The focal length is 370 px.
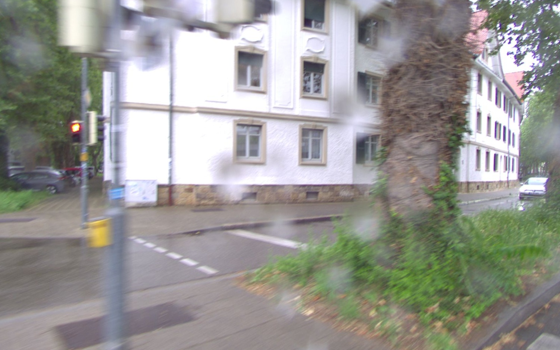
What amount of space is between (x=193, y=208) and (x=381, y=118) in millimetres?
10243

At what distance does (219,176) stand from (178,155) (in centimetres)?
185

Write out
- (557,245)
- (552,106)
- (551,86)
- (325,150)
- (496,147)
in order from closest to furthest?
(557,245), (552,106), (325,150), (551,86), (496,147)

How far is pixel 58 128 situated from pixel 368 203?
40066mm

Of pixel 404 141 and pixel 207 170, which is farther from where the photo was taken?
pixel 207 170

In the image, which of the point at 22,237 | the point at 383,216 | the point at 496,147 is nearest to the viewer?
the point at 383,216

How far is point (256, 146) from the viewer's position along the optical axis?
16603 millimetres

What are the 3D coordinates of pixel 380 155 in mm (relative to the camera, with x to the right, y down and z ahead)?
(1410, -267, 5265)

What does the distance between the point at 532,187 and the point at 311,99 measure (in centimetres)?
1711

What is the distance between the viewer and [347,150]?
18.0 m

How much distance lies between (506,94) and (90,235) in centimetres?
4088

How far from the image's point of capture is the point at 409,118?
4800mm

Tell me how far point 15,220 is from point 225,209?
664cm

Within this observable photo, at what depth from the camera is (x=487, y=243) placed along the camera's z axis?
6.89 metres

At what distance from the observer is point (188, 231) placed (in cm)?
1006

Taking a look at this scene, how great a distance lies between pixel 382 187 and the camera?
5007 mm

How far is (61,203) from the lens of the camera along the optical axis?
1514 centimetres

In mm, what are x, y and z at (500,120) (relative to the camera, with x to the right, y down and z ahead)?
(21358, -5036, 36476)

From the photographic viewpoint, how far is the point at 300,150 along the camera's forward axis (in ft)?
55.3

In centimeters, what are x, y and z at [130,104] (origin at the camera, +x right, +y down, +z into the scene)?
(-573, -260, 1397)

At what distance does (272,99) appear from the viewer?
1626cm

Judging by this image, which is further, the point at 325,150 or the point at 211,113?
the point at 325,150
